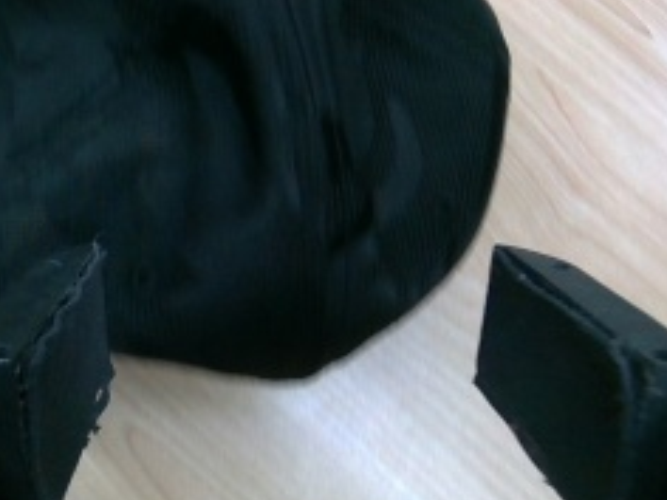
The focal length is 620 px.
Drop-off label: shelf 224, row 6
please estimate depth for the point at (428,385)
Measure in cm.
24.4 cm

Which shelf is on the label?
Shelf 224

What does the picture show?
A dark, ribbed piece of fabric lies on a light wood-grain surface, with two dark gripper fingers at the sides.

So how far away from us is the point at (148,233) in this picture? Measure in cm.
12.6 cm

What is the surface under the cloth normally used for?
Placing things on

